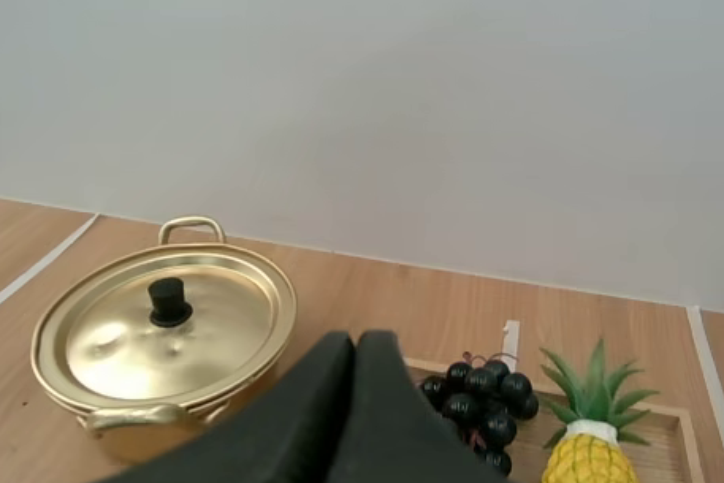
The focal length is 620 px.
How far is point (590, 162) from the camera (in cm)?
52.5
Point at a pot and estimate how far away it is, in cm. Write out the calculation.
Position in the image: (163, 338)
Opposite edges: (68, 409), (267, 260)
Apparent span = √((267 - 68)² + (409 - 260)²) = 249 px
Real span ≈ 16.7 cm
Depth = focal length × real span / apparent span = 620 × 16.7 / 249 = 41.6 cm
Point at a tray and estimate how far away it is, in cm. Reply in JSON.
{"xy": [697, 474], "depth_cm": 39.3}
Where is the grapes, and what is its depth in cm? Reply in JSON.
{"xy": [483, 398], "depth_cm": 39.7}
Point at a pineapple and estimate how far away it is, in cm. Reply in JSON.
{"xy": [594, 480], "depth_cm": 33.8}
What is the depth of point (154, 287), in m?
0.410
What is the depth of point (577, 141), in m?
0.517
